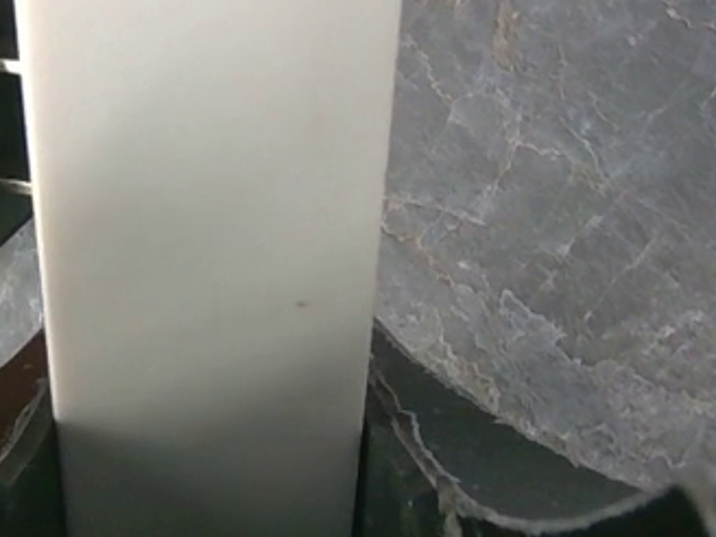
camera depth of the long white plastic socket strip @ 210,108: 7.8 centimetres.
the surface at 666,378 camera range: 22.9 centimetres.
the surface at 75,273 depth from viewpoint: 8.3 centimetres.
